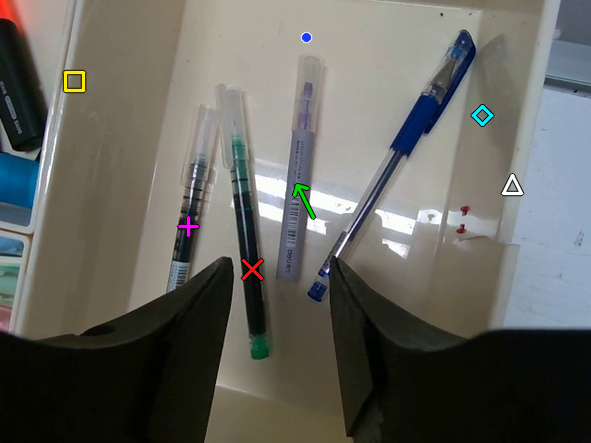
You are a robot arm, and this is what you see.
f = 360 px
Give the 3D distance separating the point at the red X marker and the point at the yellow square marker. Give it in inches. 4.4 inches
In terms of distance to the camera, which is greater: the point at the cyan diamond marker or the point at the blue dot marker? The point at the blue dot marker
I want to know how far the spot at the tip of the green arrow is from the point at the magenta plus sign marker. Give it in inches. 2.4 inches
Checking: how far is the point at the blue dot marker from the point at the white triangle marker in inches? 5.3 inches
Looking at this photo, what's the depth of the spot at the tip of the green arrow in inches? 7.3 inches
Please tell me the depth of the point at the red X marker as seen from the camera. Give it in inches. 7.4 inches
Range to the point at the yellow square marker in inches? 5.5 inches
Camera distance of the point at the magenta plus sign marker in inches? 7.6 inches
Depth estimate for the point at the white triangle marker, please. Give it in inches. 4.2 inches
